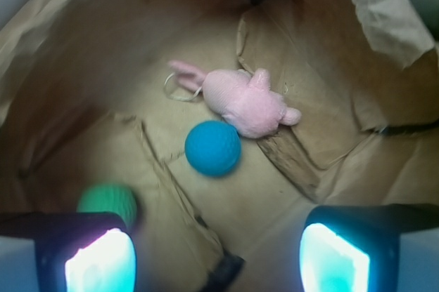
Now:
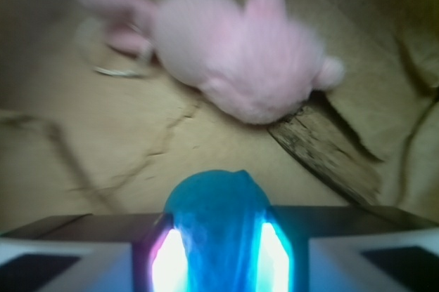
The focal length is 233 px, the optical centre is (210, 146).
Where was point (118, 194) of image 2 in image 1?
[172, 163]
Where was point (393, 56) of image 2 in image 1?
[347, 105]
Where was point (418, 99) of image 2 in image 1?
[358, 134]
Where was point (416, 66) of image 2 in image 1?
[358, 114]
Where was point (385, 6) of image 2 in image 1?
[347, 73]
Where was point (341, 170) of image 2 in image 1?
[293, 169]
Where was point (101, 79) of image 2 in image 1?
[170, 100]
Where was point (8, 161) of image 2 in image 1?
[116, 138]
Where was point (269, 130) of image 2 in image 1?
[257, 142]
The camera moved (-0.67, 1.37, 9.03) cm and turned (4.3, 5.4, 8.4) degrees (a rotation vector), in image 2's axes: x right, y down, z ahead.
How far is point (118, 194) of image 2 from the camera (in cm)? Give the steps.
In image 1: (172, 163)
Lens distortion: small
With the camera's turn undone = (172, 163) rotated by (-4.3, -5.4, -8.4) degrees = (153, 188)
Shift in x = 153 - 118 = 35 px
Pixels from centre = 153 - 210 = -57 px
Depth = (focal length * move right - pixels from centre * move ahead) / shift = (233 * (-0.67) - (-57) * 9.03) / 35 = (-156.11 - (-514.71)) / 35 = 358.6 / 35 = 10.2 cm
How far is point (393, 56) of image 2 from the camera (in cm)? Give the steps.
In image 1: (347, 105)
Lens distortion: too large to triangulate
Depth: about 11.9 cm
